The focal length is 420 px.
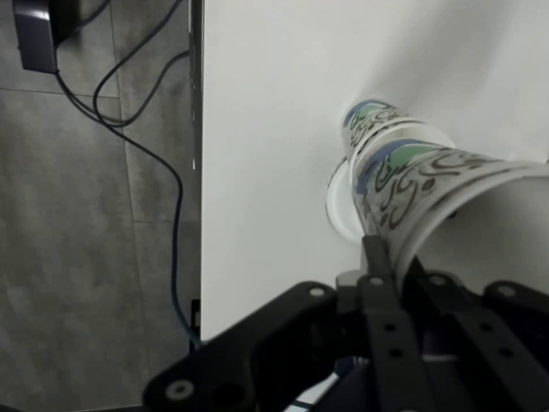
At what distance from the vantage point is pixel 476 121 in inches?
17.97

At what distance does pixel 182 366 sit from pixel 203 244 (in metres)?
0.43

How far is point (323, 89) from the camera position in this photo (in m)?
0.42

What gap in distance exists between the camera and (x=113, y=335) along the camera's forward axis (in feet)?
6.45

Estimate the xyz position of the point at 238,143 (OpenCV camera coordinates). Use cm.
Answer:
(-3.7, -6.5, 44.3)

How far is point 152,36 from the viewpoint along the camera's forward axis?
3.964ft

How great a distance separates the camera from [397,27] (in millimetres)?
390

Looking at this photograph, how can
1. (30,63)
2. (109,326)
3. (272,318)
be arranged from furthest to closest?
(109,326) > (30,63) > (272,318)

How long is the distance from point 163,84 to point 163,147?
217mm

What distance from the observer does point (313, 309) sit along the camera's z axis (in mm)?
111

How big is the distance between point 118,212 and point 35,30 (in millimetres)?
677

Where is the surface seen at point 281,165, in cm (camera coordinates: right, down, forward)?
(0.8, -4.5, 46.5)

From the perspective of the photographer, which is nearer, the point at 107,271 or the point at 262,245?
the point at 262,245

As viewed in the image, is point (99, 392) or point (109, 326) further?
point (99, 392)

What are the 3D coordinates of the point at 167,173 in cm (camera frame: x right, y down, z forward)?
(-36.6, -11.2, 148.6)

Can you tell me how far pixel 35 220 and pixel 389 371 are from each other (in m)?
1.69

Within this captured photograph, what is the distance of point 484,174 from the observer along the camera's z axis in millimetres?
141

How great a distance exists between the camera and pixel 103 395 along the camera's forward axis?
7.378 feet

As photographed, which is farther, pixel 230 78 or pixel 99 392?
pixel 99 392

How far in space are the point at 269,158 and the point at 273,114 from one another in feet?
0.17

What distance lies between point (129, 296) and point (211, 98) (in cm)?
160.2

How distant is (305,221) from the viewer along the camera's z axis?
518 millimetres

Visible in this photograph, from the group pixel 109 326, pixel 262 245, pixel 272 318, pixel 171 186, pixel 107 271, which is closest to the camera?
pixel 272 318
